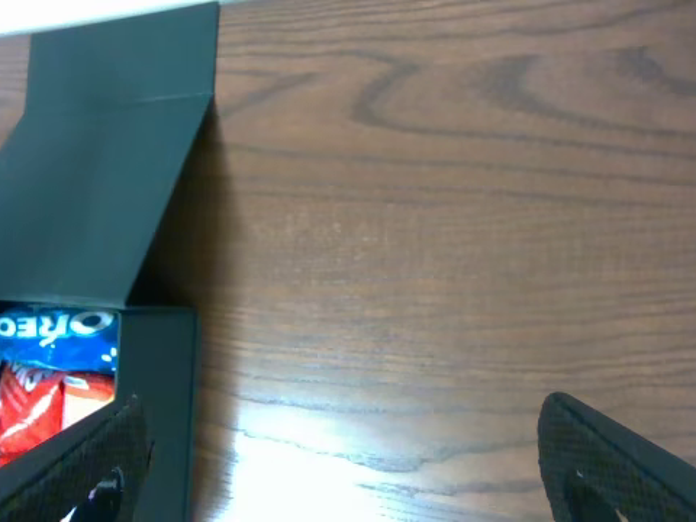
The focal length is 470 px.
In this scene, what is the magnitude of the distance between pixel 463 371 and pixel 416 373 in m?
0.029

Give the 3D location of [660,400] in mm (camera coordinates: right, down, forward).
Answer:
(176, 79, 268)

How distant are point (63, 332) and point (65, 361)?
0.77 inches

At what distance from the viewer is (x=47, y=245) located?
0.323 m

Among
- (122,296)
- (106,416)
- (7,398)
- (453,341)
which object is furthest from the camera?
(7,398)

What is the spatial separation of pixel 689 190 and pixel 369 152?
0.192 metres

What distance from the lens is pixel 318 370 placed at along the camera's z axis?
327 mm

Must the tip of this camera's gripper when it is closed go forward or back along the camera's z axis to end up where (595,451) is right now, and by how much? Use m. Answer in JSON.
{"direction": "back", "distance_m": 0.023}

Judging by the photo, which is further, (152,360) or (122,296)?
(152,360)

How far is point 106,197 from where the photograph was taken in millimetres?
334

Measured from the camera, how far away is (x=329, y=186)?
0.334 meters

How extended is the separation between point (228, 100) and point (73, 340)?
20.7 cm

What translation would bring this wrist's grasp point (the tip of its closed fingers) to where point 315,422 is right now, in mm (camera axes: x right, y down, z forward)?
(-20, 77, 230)

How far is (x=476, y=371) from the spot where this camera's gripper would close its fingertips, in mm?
222

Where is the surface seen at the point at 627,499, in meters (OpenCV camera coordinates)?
(0.037, 0.032, 0.063)

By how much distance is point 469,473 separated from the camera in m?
0.294

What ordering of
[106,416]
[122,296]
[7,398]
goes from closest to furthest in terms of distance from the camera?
1. [106,416]
2. [122,296]
3. [7,398]

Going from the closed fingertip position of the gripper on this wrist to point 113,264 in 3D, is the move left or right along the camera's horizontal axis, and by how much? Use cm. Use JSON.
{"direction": "left", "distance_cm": 14.7}

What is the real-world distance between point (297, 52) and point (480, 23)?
0.131 metres

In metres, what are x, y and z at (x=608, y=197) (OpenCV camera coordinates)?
(0.155, -0.038, 0.283)

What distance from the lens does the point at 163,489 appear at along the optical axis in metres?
0.318

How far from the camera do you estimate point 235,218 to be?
353 mm

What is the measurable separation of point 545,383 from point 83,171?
36.1 cm

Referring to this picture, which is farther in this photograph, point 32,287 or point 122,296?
point 32,287

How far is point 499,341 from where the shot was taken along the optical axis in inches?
11.60

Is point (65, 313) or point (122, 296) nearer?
point (122, 296)

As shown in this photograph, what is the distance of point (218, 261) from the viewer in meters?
0.355
